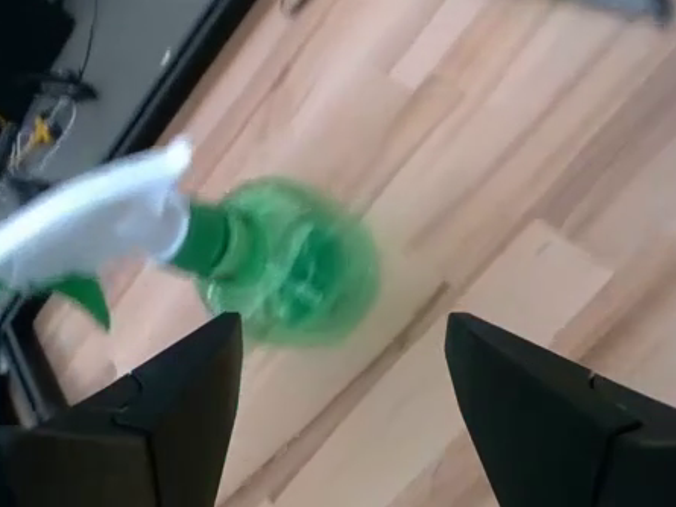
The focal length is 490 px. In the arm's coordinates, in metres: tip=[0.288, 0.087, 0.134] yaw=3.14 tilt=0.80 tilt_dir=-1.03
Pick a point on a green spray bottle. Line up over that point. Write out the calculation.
Green spray bottle: pixel (274, 249)
Where the gripper would land: (471, 375)
Offset right in the picture: about -0.070 m
Offset up in the picture: about 0.055 m
Picture right, in the arm's axes = (cos(yaw), sin(yaw)) = (cos(3.14), sin(3.14)) = (-1.000, 0.002)
Picture up, in the arm's axes = (-sin(yaw), cos(yaw)) = (-0.002, -1.000)
Move = offset right * picture right + offset up * picture up = -0.070 * (-1.000, 0.002) + 0.055 * (-0.002, -1.000) = (0.070, -0.055) m
Target = tip + move = (0.288, 0.087) + (0.070, -0.055) = (0.358, 0.032) m
Length of the move = sqrt(0.070^2 + (-0.055)^2) = 0.089 m
Already lined up (within 0.02 m)? 0.089 >= 0.02, so no
